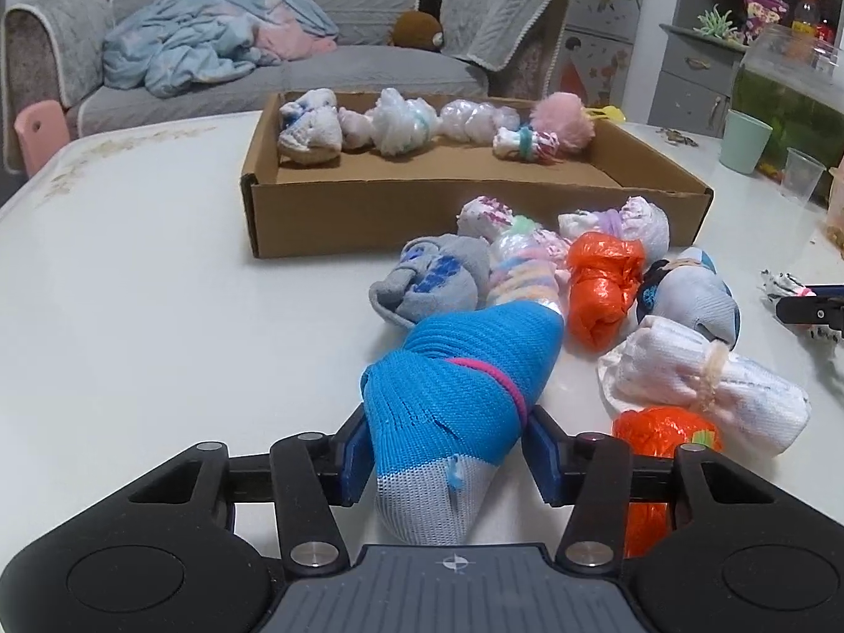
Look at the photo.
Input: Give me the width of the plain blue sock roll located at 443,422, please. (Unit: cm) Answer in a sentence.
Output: The real width of the plain blue sock roll located at 443,422 is roughly 5 cm.
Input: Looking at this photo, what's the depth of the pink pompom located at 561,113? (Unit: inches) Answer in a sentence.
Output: The pink pompom located at 561,113 lies at roughly 17 in from the camera.
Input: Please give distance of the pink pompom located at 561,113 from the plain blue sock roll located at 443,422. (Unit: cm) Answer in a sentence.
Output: distance from the pink pompom located at 561,113 to the plain blue sock roll located at 443,422 is roughly 40 cm
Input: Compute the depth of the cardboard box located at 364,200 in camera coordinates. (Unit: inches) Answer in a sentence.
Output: The cardboard box located at 364,200 lies at roughly 10 in from the camera.
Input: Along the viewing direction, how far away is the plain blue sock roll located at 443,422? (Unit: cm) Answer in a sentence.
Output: Looking through the camera, the plain blue sock roll located at 443,422 is about 12 cm away.
